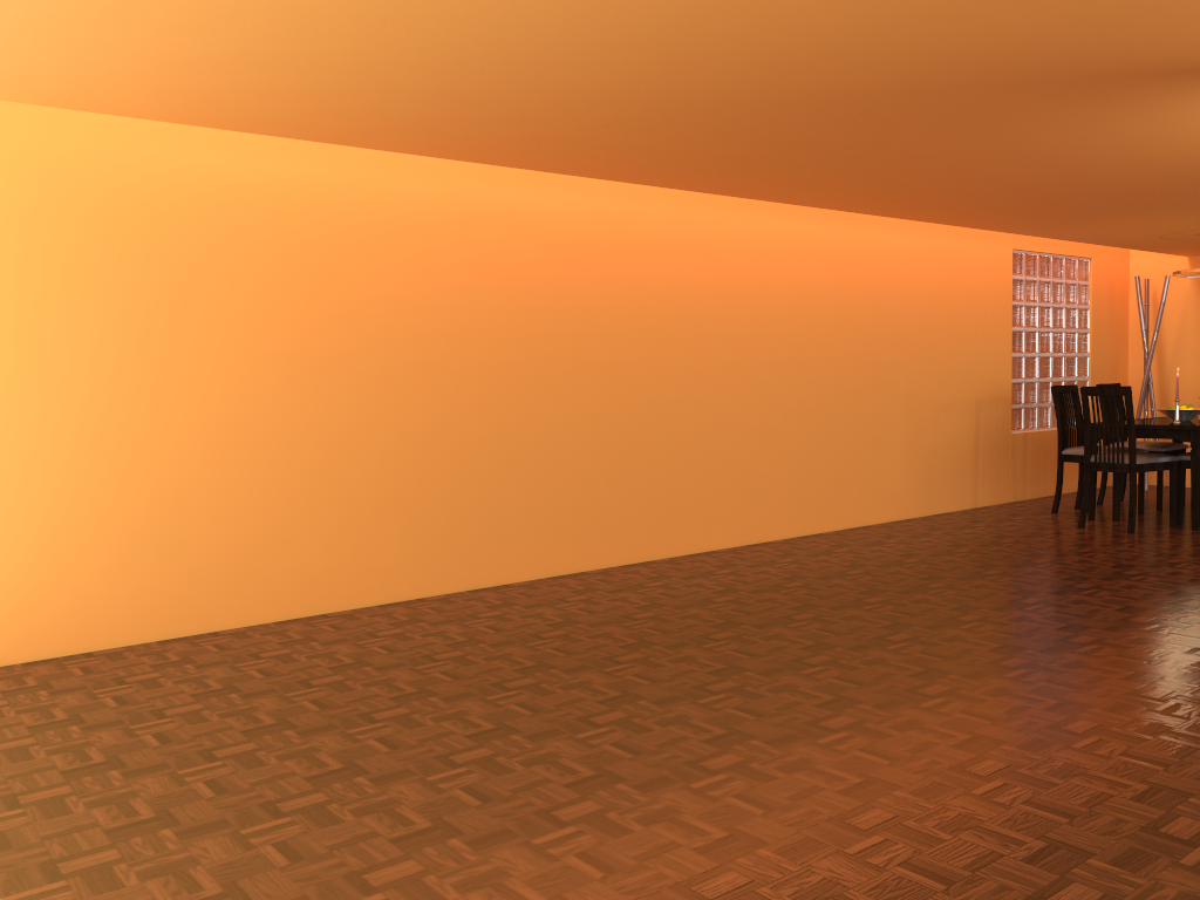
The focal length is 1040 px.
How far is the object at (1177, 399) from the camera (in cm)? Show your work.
Edges: (1176, 370), (1176, 424)
Actual size ≈ 31.0 cm
Size in the image = 424 − 370 = 54 px
Depth = focal length × actual size ÷ size in the image = 1040 × 31.0 ÷ 54 = 597.0 cm
